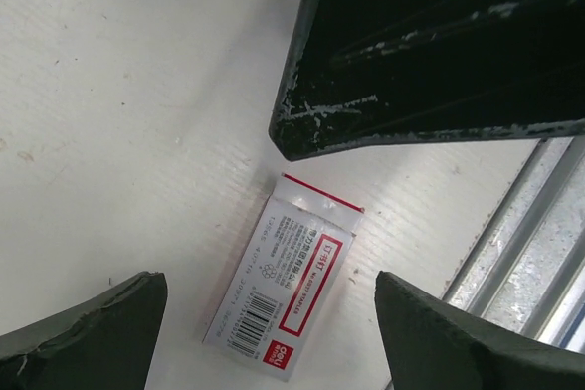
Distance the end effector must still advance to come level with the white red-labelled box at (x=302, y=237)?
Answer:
0.021 meters from the fingertips.
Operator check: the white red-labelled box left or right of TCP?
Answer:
Pretty sure it's right.
